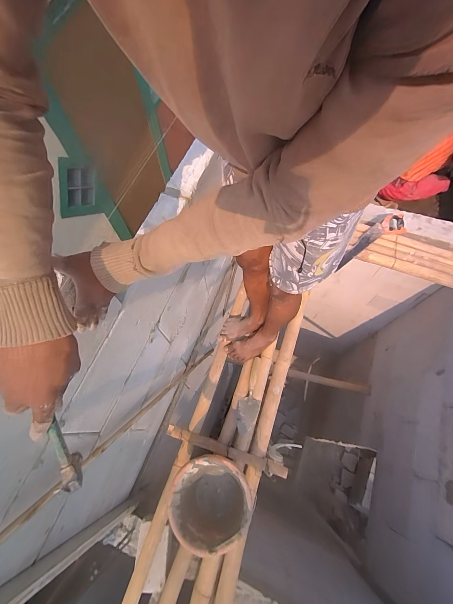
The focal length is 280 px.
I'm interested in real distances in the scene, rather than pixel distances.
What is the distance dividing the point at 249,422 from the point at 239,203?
0.913 meters

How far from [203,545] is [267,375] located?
58.5cm

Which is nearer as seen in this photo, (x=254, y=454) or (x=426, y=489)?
(x=254, y=454)

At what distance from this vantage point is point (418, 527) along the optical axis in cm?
133.3

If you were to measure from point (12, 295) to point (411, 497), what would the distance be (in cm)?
196.3

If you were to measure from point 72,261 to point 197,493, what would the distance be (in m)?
0.906

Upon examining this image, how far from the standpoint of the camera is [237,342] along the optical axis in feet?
3.884

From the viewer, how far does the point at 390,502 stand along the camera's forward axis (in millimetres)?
1585

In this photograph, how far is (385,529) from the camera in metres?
1.526

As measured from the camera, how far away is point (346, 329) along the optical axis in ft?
8.582

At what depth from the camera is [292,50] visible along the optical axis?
0.176 m

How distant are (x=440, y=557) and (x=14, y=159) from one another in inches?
73.85

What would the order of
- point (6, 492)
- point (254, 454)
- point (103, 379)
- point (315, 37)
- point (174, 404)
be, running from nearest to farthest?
point (315, 37) < point (6, 492) < point (103, 379) < point (254, 454) < point (174, 404)

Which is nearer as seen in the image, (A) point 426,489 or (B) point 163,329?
(B) point 163,329

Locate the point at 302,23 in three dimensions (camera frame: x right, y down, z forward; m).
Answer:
(0.043, -0.157, 0.156)

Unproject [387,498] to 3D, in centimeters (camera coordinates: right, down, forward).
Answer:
(94.3, 114.9, 162.2)

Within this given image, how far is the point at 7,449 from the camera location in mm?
422

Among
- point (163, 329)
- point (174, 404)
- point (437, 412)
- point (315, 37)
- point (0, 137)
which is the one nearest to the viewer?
point (315, 37)

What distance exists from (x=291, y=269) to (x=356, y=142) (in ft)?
1.369

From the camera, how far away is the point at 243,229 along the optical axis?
1.111 ft

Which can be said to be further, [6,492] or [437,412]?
[437,412]

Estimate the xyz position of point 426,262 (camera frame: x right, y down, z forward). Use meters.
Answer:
(0.997, -0.195, 1.377)

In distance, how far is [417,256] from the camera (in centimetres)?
140.5
